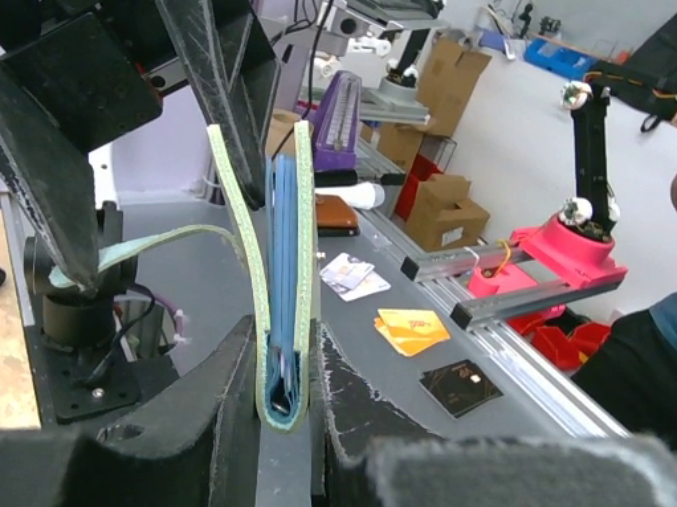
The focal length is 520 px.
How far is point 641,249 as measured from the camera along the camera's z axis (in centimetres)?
228.2

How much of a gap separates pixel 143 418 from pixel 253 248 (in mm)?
55

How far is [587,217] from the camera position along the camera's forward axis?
87.1 centimetres

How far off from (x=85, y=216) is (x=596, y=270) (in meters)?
0.876

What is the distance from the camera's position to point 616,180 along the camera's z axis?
7.712ft

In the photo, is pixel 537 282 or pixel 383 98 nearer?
pixel 537 282

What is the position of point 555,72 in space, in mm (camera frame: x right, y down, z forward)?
(1073, -898, 2579)

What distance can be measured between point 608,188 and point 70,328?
83.5cm

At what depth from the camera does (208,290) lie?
0.620 m

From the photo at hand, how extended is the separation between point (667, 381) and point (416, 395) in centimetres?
58.7

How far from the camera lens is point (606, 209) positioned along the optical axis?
0.876 meters

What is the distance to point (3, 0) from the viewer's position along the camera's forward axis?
0.581ft

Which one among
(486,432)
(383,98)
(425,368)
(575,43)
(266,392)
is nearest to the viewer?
(266,392)

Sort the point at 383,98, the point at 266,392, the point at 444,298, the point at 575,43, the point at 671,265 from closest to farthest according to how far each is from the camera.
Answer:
1. the point at 266,392
2. the point at 444,298
3. the point at 383,98
4. the point at 671,265
5. the point at 575,43

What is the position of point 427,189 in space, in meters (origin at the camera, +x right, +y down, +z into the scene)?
(0.458, -0.331, 2.703)

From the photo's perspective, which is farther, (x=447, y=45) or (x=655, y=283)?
(x=447, y=45)

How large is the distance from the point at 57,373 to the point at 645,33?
2824 mm

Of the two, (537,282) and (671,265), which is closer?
(537,282)

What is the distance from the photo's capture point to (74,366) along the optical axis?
463 millimetres

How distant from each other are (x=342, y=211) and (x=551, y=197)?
6.716ft

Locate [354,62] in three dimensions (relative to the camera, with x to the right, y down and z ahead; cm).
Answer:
(4.4, -54.3, 146.3)

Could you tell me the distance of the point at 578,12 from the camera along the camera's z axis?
8.765 ft

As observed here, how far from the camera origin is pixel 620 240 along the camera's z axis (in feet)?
7.716
